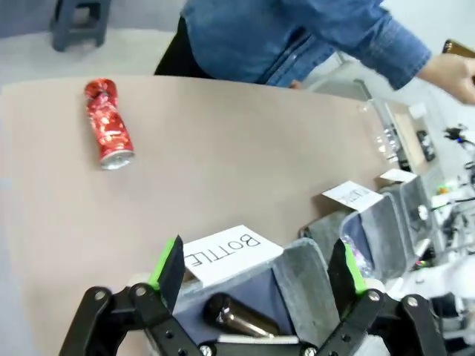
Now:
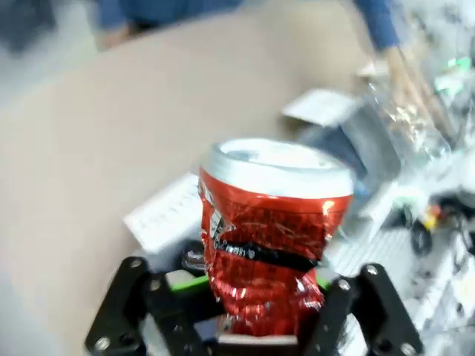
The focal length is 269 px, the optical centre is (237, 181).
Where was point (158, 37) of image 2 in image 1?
[233, 88]
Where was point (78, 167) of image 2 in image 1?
[130, 177]
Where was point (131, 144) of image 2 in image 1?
[189, 176]
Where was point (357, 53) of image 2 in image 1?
[382, 159]
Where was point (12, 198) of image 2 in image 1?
[45, 175]
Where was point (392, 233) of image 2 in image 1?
hidden
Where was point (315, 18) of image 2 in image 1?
[355, 119]
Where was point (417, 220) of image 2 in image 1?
hidden
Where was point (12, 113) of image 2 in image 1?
[77, 91]
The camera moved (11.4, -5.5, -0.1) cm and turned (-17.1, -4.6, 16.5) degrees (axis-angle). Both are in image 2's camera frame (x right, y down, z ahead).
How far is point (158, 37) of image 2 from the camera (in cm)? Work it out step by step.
Same point in image 1: (233, 88)
Lens distortion: too large to triangulate
Estimated depth ≈ 47.4 cm
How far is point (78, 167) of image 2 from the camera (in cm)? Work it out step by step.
Same point in image 1: (130, 177)
Lens distortion: too large to triangulate
Estimated depth ≈ 37.9 cm
